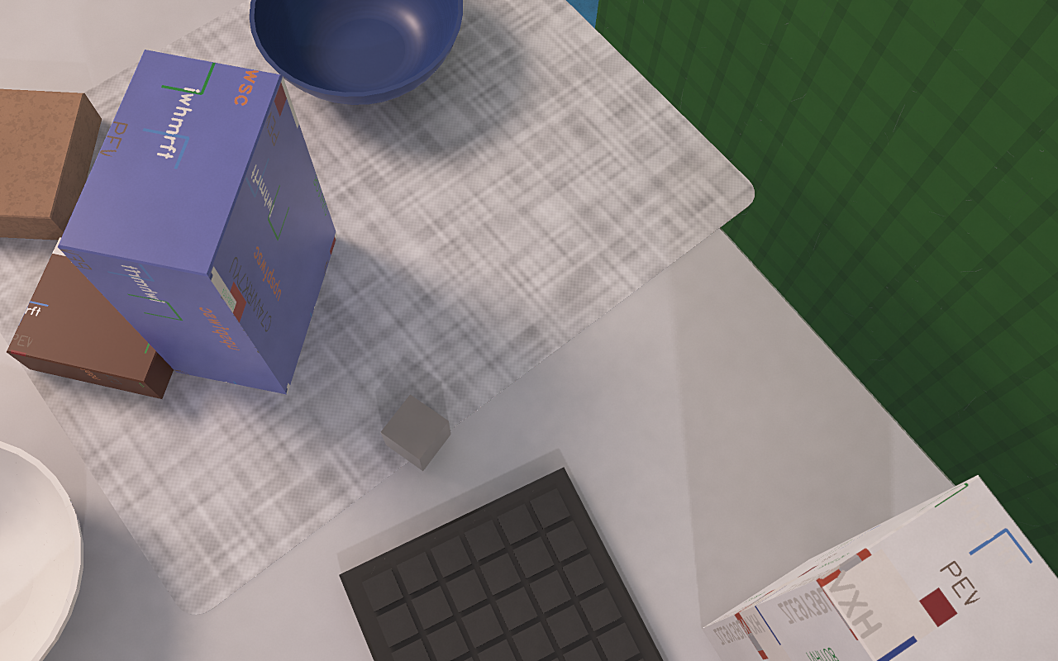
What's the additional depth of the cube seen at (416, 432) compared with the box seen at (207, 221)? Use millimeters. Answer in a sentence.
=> From the camera, the cube seen at (416, 432) is more distant than the box seen at (207, 221) by 102 mm.
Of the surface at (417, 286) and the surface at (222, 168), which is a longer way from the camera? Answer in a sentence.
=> Given the surface at (417, 286) and the surface at (222, 168), the farther one from the lens is the surface at (417, 286).
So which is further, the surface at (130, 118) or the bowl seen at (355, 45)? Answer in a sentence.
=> Of the surface at (130, 118) and the bowl seen at (355, 45), the more distant from the viewpoint is the bowl seen at (355, 45).
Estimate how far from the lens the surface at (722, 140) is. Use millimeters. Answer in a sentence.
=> Measured from the camera, the surface at (722, 140) is 1094 mm away.
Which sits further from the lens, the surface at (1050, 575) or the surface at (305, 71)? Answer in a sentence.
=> Checking the surface at (305, 71) against the surface at (1050, 575), the farther from the camera turns out to be the surface at (305, 71).
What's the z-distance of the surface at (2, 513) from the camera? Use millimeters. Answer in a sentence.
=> The surface at (2, 513) lies at roughly 496 mm from the camera.
